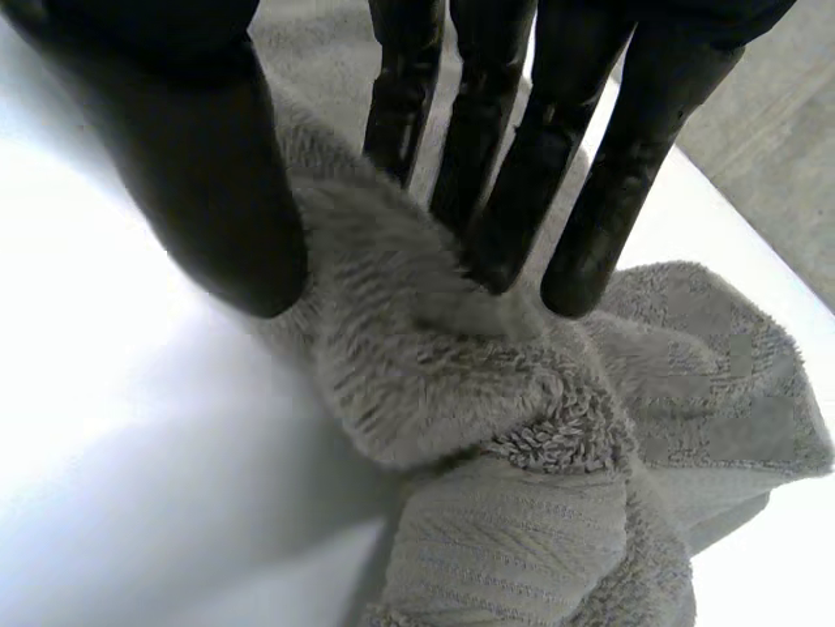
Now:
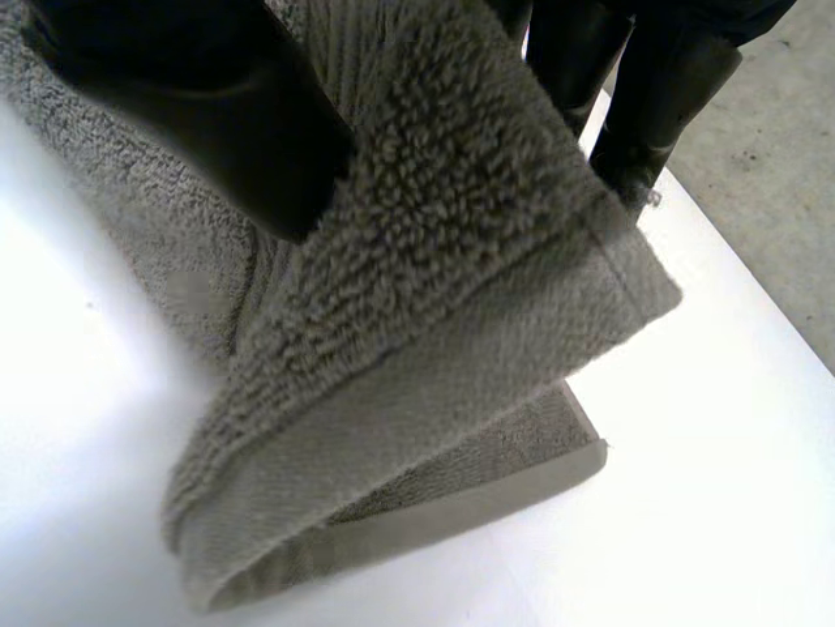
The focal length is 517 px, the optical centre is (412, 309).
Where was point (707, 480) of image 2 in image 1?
out of view
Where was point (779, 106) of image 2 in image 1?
out of view
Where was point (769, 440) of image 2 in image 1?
out of view
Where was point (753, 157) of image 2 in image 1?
out of view
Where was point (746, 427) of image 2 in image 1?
out of view
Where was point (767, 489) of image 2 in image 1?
out of view
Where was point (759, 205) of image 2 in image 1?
out of view
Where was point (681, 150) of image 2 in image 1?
[821, 261]
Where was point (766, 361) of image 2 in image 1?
out of view
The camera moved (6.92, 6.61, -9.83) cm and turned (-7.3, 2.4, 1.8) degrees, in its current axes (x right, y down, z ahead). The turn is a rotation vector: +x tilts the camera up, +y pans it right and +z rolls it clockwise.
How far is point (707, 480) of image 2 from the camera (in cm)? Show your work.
Same point in image 1: out of view, so can't triangulate
Estimated depth: about 37.0 cm
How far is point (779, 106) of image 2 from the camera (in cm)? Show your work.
Same point in image 1: out of view, so can't triangulate
Estimated depth: about 56.4 cm
